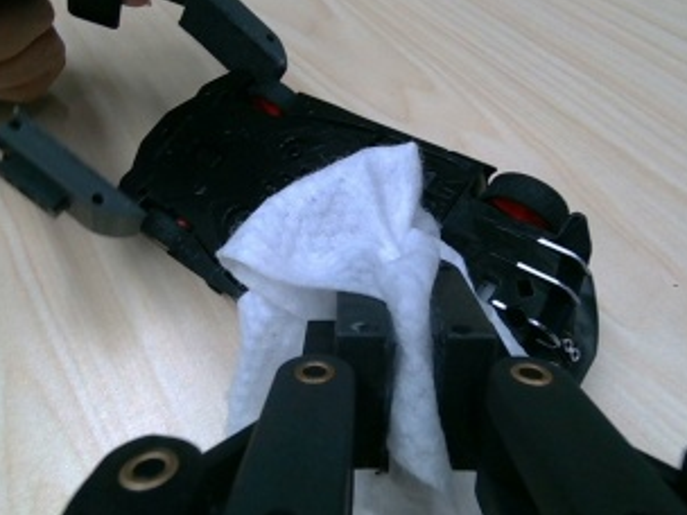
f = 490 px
Of the white wipe at pixel (342,233) and the spot at pixel (281,437), which has the smaller depth?
[a] the spot at pixel (281,437)
[b] the white wipe at pixel (342,233)
Answer: [a] the spot at pixel (281,437)
Estimate, in the real 3D scene, the distance from the white wipe at pixel (342,233) to the spot at pixel (233,186).
[a] 4.1cm
[b] 2.3cm
[c] 7.2cm
[d] 12.6cm
Answer: [c] 7.2cm
what's the real distance the spot at pixel (642,382) to the spot at pixel (281,437)
[a] 7.1cm
[b] 20.8cm
[c] 4.2cm
[d] 12.2cm
Answer: [d] 12.2cm
What's the camera's distance to the spot at pixel (233,186)?
[a] 31.5cm
[b] 15.1cm
Answer: [b] 15.1cm
From the camera, how far is the spot at pixel (642,382)?
[a] 23.4cm
[b] 13.6cm
Answer: [b] 13.6cm
How far back from the lens is the spot at pixel (193,348)?
[a] 21.4cm
[b] 15.1cm
Answer: [b] 15.1cm
